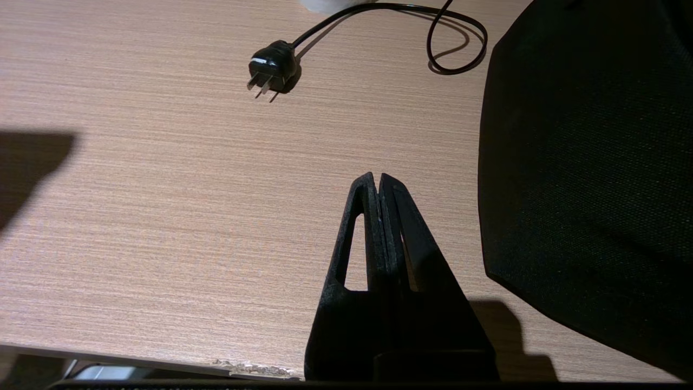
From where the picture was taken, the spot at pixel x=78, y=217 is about twenty-one centimetres away.
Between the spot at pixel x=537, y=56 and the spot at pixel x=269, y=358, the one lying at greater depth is the spot at pixel x=537, y=56.
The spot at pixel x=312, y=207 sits twenty-one centimetres from the camera.
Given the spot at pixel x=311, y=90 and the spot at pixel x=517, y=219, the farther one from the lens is the spot at pixel x=311, y=90.
